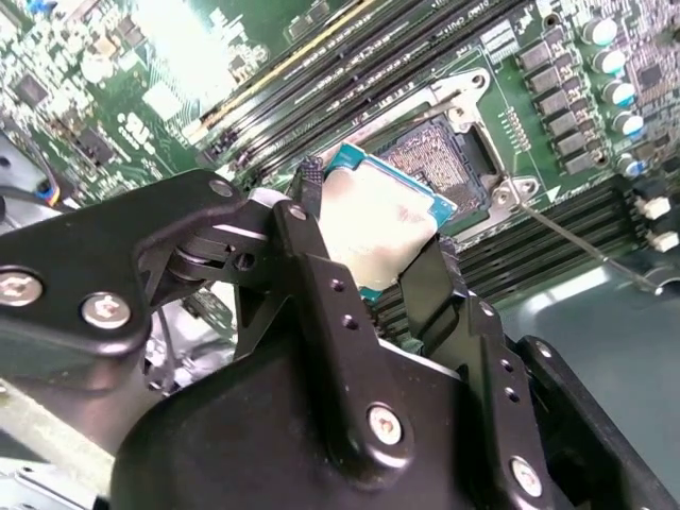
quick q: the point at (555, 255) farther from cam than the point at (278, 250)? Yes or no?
yes
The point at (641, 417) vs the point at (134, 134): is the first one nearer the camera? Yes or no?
yes
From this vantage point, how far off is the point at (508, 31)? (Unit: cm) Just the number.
16.0
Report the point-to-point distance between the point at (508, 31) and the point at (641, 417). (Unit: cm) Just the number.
15.7
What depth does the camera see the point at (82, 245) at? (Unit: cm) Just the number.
6.8
